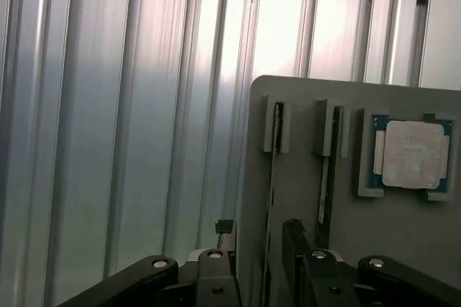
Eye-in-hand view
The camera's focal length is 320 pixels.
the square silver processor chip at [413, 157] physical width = 0.040 m.
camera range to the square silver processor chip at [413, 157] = 0.205 m.
